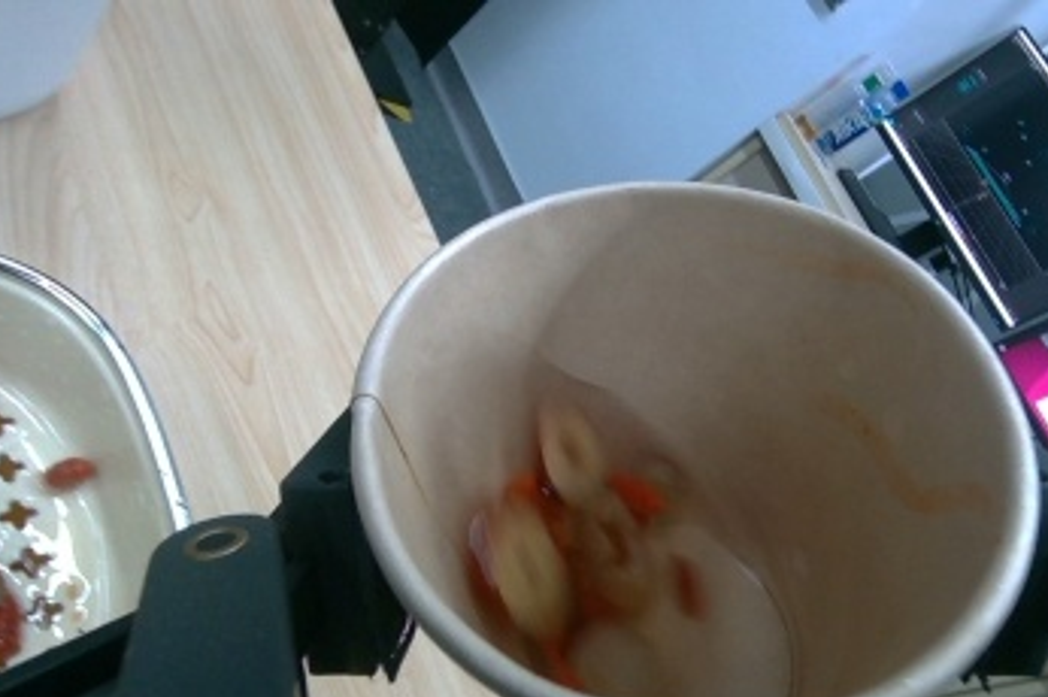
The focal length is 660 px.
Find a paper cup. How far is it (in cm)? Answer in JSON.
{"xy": [764, 353], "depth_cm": 11.2}
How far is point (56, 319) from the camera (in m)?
0.17
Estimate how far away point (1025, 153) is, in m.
1.47
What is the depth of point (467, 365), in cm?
9.4
